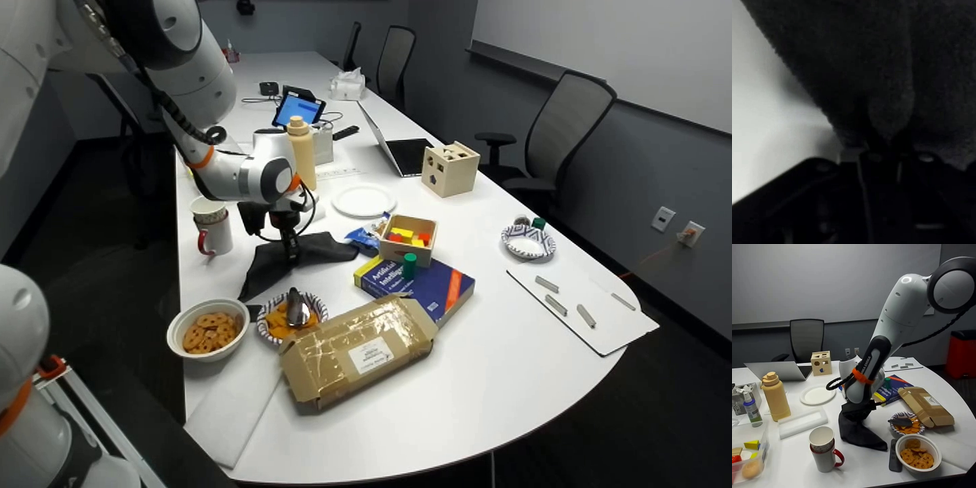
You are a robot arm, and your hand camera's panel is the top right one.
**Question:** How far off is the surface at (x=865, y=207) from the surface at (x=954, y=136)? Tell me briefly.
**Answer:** 0.085 m

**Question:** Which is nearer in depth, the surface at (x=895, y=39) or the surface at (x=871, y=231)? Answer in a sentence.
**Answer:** The surface at (x=871, y=231) sits closer.

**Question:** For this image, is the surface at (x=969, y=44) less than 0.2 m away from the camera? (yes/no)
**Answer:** Yes.

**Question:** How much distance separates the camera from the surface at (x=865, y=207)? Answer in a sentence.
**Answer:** Its depth is about 0.097 m.

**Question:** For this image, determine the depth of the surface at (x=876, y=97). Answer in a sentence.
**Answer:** I'd say 0.159 m.

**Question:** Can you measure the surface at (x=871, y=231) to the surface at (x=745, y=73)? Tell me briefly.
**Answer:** About 0.108 m, straight-line.

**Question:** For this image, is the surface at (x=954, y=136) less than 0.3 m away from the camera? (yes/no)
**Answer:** Yes.

